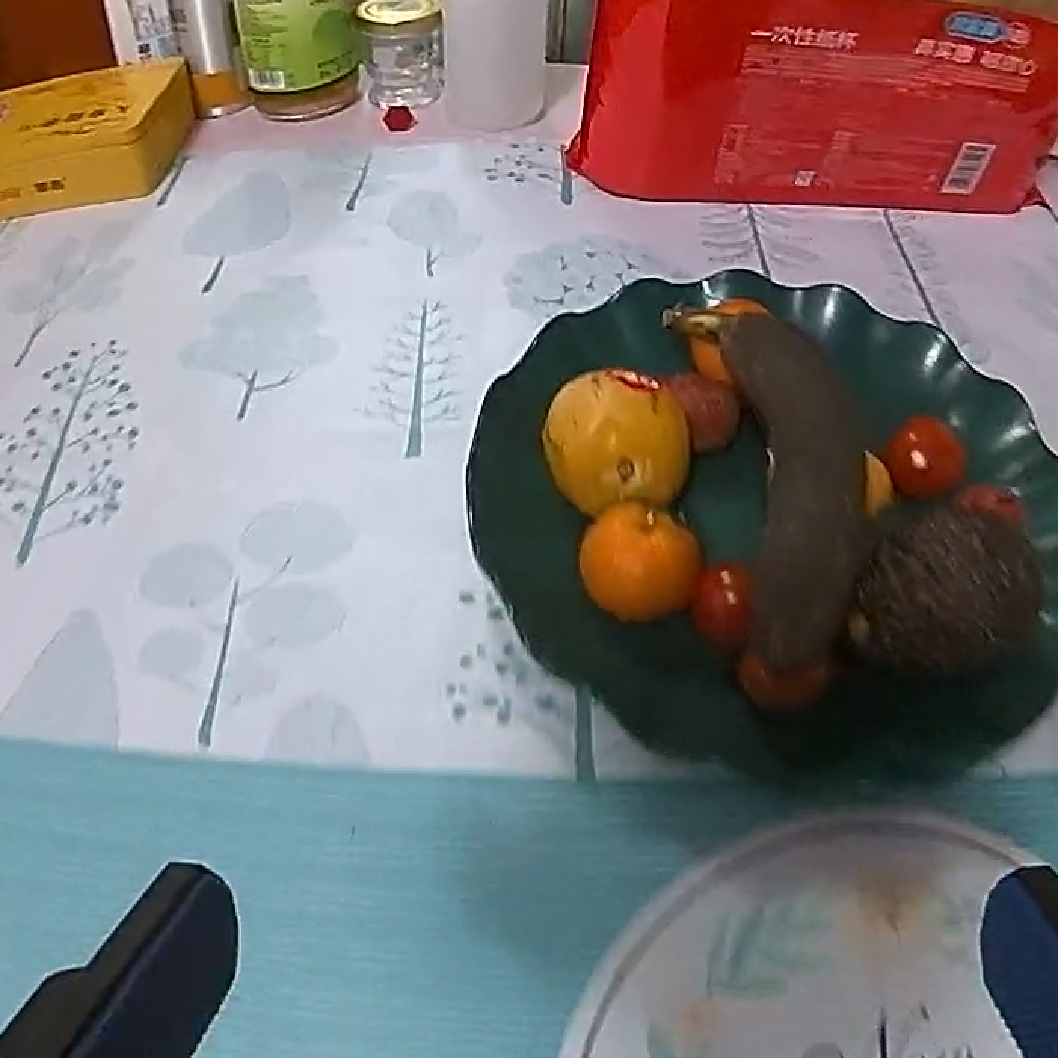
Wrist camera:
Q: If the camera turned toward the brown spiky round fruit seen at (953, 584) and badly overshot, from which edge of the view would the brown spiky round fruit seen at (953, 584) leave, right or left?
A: left
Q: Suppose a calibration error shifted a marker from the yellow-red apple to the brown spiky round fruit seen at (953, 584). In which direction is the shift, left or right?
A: right
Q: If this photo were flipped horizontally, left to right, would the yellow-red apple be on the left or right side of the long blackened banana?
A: right
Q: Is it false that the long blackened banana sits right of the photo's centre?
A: no
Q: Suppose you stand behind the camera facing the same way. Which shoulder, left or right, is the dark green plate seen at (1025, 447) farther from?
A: left
